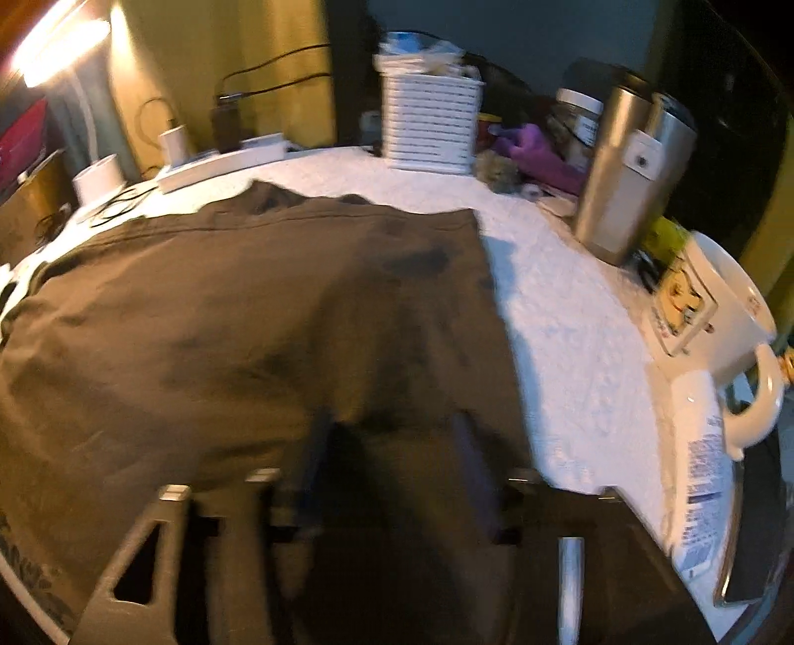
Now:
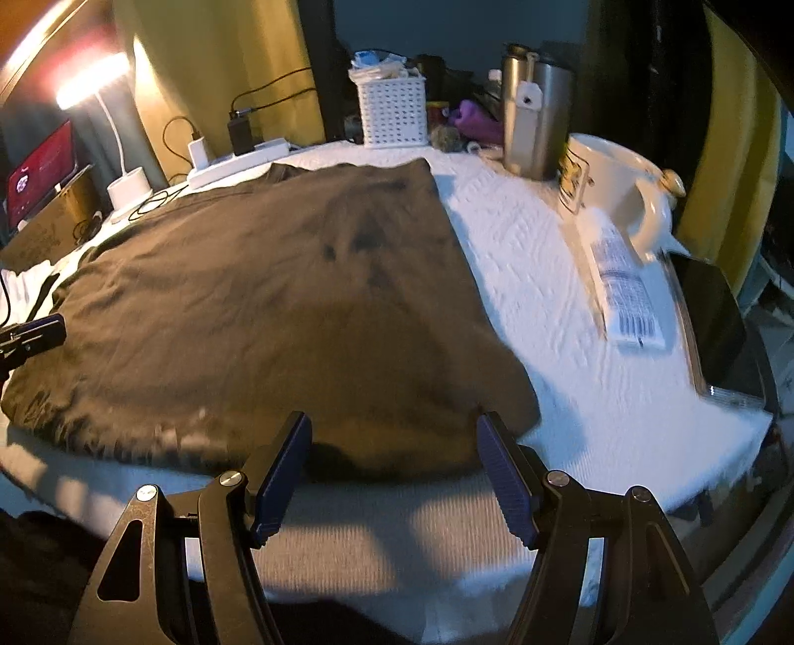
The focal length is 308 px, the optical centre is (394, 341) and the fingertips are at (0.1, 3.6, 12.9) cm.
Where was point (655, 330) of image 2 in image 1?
[709, 554]
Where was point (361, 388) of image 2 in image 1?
out of view
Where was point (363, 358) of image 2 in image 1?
out of view
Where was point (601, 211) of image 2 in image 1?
[710, 380]
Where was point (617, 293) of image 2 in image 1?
[695, 523]
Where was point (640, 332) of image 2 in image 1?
[696, 562]
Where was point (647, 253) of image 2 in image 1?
[738, 448]
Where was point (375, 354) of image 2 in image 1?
out of view
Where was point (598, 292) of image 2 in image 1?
[676, 513]
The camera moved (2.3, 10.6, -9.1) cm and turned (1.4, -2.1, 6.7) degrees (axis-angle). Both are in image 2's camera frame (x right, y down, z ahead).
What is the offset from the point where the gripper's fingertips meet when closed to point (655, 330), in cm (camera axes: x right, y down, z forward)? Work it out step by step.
Match in image 1: (709, 554)
Lens distortion: too large to triangulate
Depth by eye: about 14.5 cm
Right of the camera: about 16.8 cm
Down from the camera: about -0.7 cm
Offset = (right, down, depth) - fingertips = (16.8, -0.7, 14.5) - (0.1, 3.6, 12.9) = (16.7, -4.3, 1.6) cm
Would the fingertips close on that exact spot? no
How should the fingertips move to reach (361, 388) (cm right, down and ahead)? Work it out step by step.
Match in image 1: out of view, so can't triangulate
Depth by eye: about 13.7 cm
Right of the camera = (x - centre x) * depth / focal length = (361 - 394) * 13.7 / 308 = -1.5 cm
Down from the camera = (y - centre y) * depth / focal length = (388 - 341) * 13.7 / 308 = 2.1 cm
Offset = (right, down, depth) - fingertips = (-1.5, 2.1, 13.7) - (0.1, 3.6, 12.9) = (-1.6, -1.5, 0.8) cm
Would the fingertips close on that exact spot? maybe
